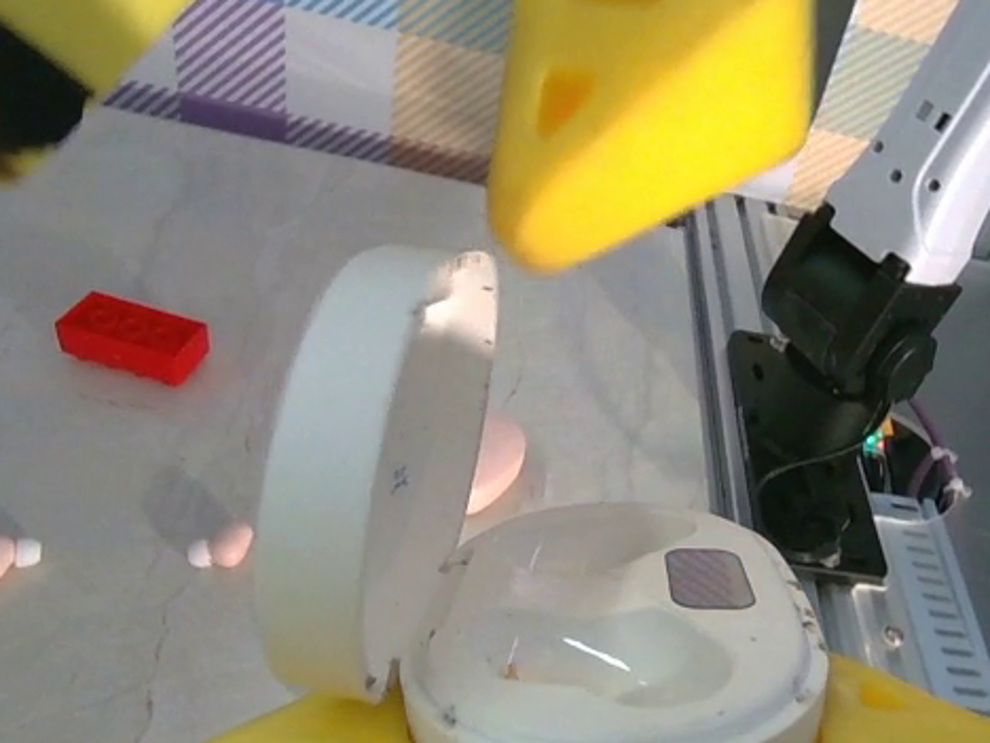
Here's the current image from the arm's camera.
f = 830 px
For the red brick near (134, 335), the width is 4 cm.
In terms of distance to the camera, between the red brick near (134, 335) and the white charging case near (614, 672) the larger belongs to the red brick.
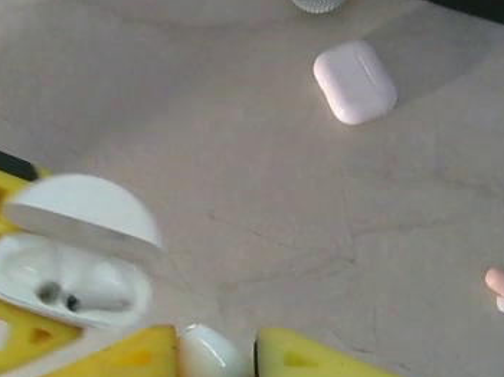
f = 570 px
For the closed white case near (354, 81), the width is 4 cm.
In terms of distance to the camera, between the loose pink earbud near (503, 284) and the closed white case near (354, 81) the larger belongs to the closed white case.
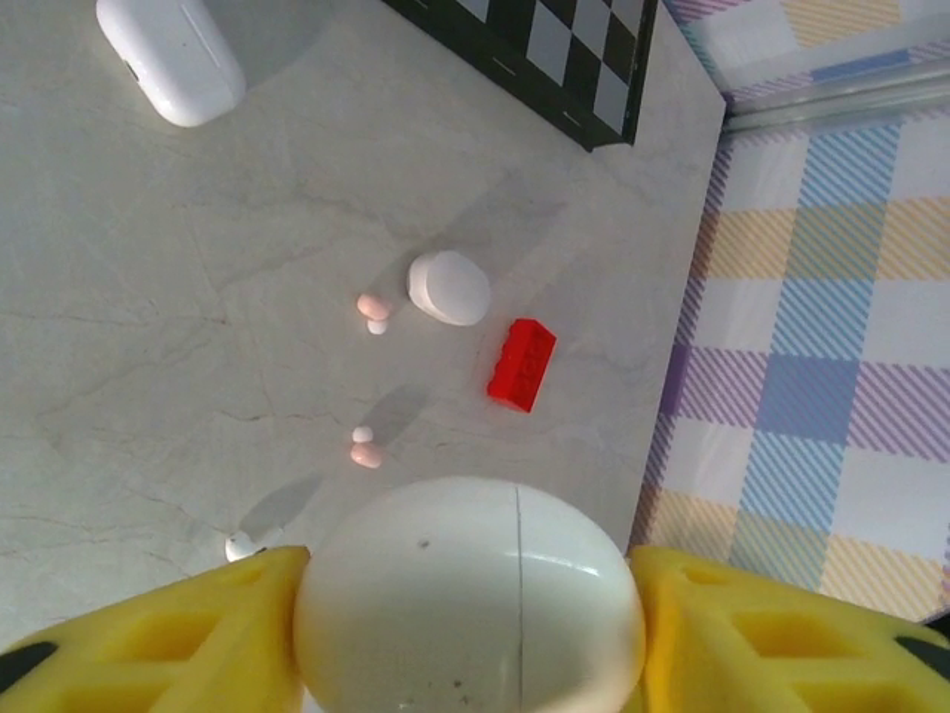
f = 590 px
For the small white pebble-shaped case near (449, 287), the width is 4 cm.
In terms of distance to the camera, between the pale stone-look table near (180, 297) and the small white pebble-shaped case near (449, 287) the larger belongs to the small white pebble-shaped case.
